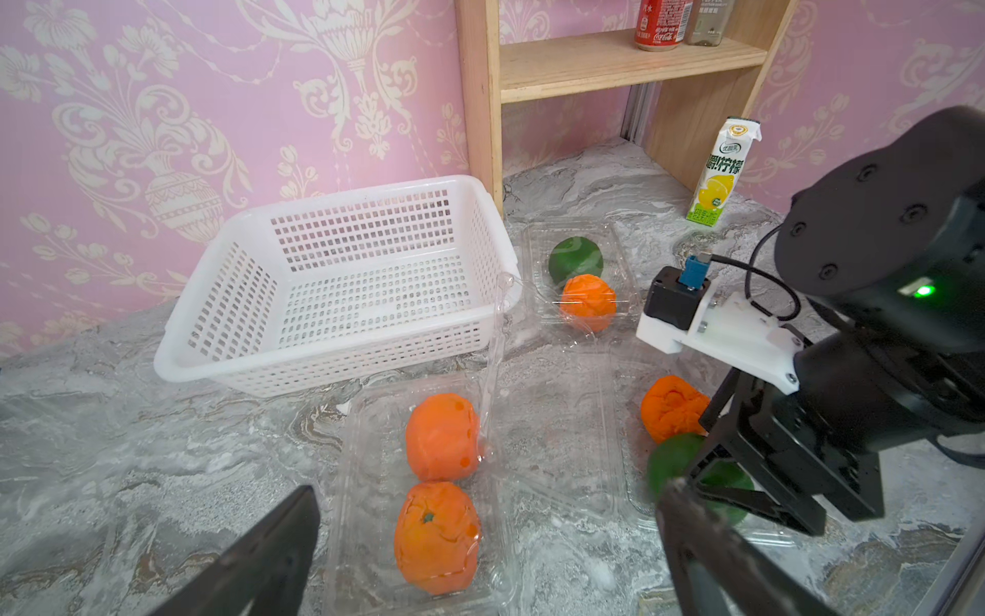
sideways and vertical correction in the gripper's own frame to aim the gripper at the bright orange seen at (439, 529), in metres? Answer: 0.036 left, then 0.162 down
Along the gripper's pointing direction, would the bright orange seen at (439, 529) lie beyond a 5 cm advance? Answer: yep
